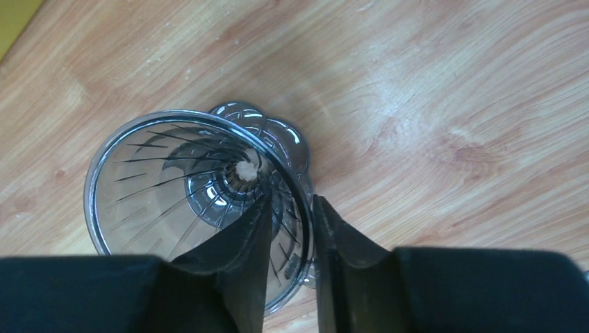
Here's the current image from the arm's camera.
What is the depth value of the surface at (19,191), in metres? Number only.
0.239
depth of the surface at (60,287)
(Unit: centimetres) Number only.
3.1
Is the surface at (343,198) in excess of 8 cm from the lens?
Yes.
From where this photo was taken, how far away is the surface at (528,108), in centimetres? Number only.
17.2
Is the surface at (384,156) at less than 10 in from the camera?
Yes.
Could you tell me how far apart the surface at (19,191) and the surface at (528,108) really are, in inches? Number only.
14.5
